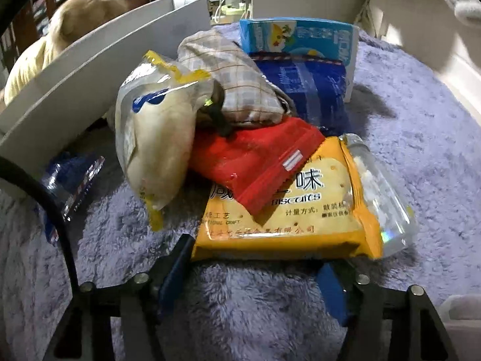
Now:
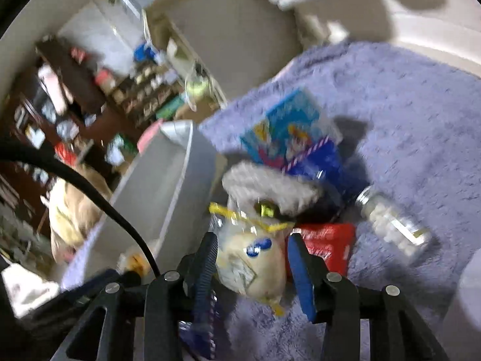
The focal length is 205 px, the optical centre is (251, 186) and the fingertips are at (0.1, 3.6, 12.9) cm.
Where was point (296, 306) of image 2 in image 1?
[181, 232]
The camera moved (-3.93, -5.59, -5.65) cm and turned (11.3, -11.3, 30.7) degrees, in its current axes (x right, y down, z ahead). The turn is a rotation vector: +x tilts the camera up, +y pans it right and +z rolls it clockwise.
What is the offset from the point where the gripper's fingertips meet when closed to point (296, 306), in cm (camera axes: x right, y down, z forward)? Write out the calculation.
Match in image 1: (181, 232)
Lens distortion: too large to triangulate
Depth: about 17.0 cm
Right of the camera: about 4.3 cm
Down from the camera: about 11.7 cm
From the fingertips = (right, down, depth) - fingertips = (4.3, 11.7, 17.0) - (0.1, 3.6, 12.9) = (4.2, 8.1, 4.1) cm
Between the fingers? no
